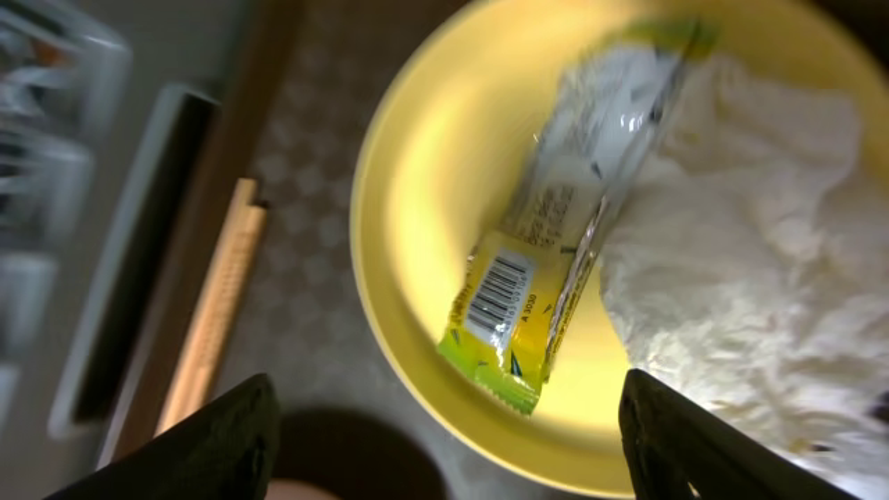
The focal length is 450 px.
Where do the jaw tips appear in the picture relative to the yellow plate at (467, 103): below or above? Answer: The jaw tips appear below the yellow plate at (467, 103) in the picture.
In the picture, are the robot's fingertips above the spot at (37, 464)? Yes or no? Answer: Yes.
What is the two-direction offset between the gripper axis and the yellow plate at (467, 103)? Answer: Slide 1.0 cm right and 4.9 cm up.
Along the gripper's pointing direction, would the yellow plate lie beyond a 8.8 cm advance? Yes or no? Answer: Yes
